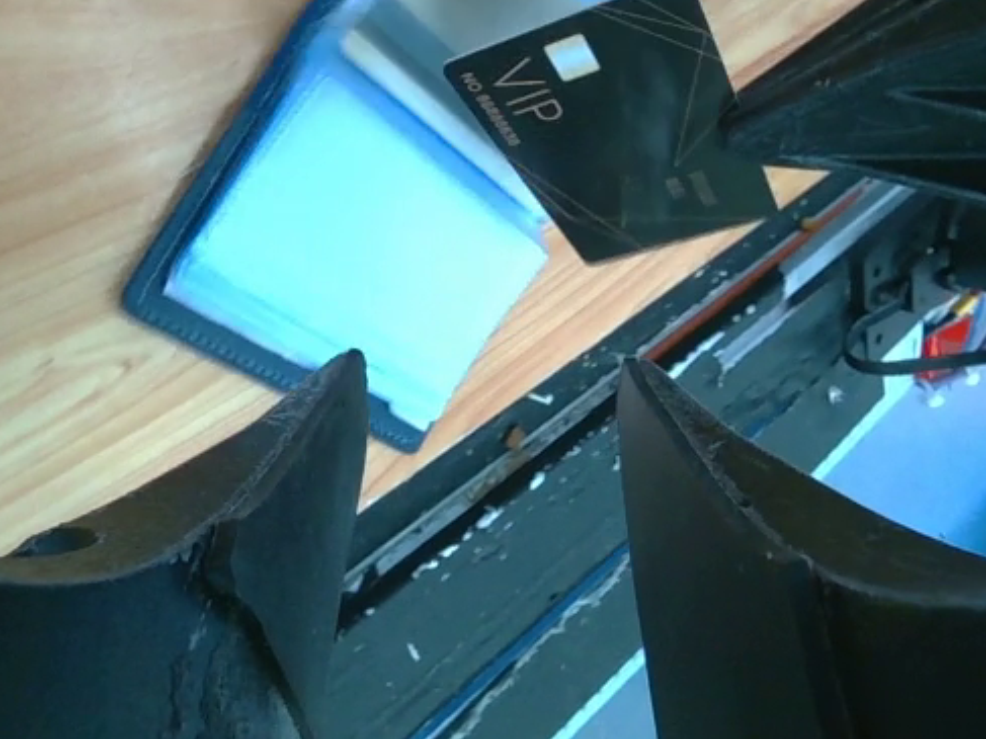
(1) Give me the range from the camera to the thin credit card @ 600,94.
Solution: 19.0 cm or so.
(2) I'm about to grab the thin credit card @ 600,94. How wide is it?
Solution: That'd be about 5.1 cm.
